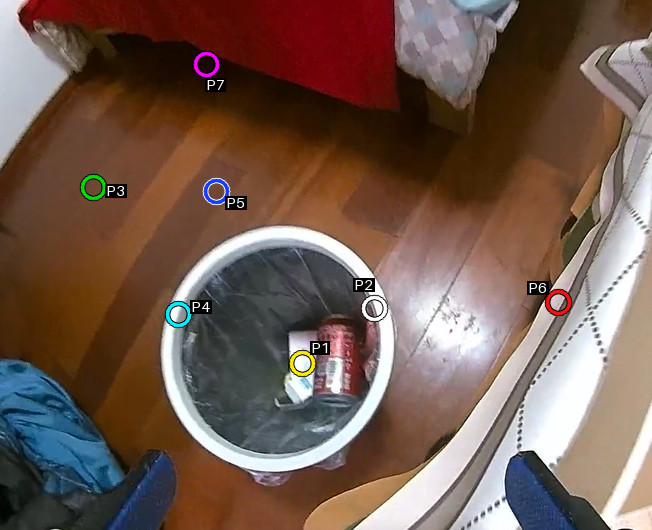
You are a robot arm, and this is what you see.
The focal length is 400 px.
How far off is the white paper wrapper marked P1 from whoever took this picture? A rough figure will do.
About 58 centimetres.

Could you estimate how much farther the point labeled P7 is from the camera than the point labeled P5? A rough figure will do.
Roughly 22 centimetres.

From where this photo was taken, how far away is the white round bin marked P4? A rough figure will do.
The depth is 42 centimetres.

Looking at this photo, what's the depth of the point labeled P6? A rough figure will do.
I'd estimate 25 centimetres.

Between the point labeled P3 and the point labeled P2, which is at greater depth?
The point labeled P3, by depth.

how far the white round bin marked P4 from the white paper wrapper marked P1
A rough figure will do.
Close to 22 centimetres.

